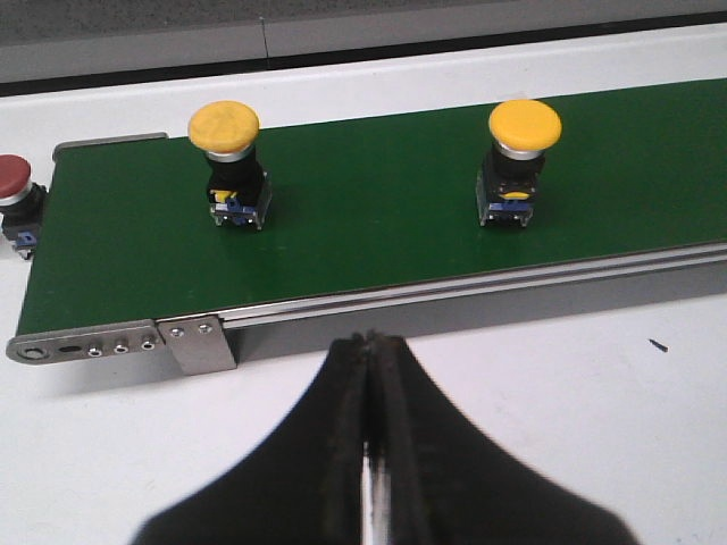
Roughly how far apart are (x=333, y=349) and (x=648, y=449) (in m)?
0.309

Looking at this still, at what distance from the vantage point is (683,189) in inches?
14.55

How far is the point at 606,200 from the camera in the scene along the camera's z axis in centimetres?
36.6

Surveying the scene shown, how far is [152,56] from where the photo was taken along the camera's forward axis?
1.751 ft

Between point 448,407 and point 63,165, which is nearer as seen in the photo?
point 448,407

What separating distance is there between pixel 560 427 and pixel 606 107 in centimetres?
23.5

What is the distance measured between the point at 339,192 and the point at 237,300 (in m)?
0.101

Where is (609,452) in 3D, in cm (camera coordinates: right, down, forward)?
(14.9, 12.5, 34.1)

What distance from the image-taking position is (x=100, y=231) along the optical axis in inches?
13.87

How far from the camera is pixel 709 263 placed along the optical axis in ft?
1.169

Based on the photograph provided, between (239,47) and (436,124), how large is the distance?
24.1 centimetres

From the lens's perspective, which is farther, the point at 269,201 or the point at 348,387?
the point at 269,201

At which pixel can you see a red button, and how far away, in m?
[15, 199], 0.375 m

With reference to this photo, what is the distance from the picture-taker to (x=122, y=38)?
51.1cm

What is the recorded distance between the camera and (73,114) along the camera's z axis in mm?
517

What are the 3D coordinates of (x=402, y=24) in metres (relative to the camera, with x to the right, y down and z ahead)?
(0.038, -0.220, 0.551)

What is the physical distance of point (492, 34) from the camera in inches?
22.73

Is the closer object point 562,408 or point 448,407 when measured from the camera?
point 448,407
